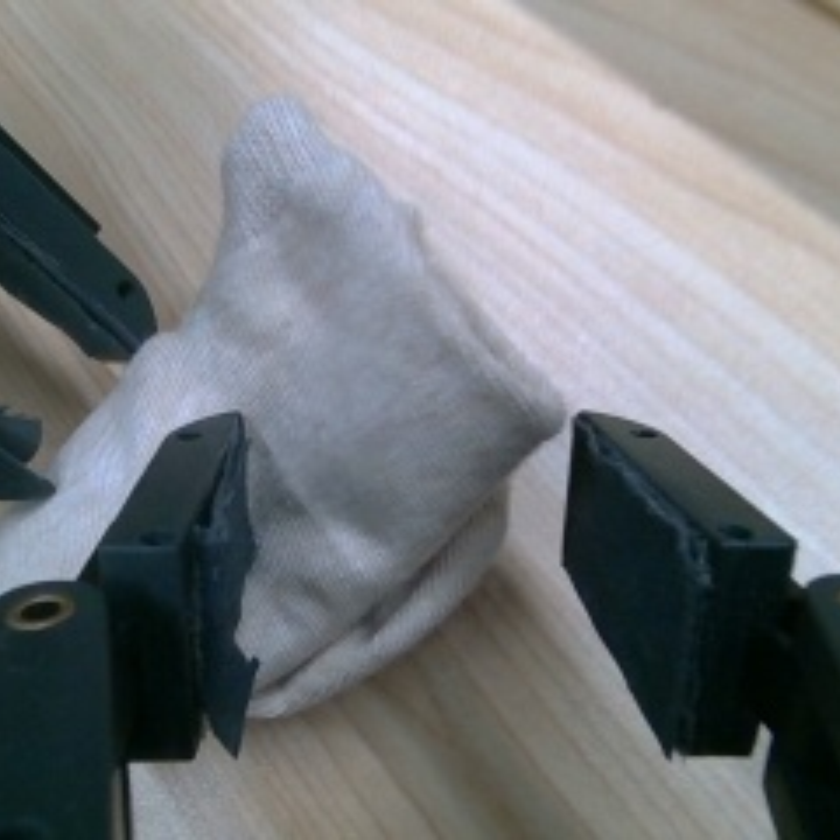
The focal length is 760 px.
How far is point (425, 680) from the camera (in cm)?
11.7
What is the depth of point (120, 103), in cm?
17.1
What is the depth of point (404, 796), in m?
0.11
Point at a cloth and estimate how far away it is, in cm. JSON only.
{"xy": [330, 341], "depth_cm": 8.7}
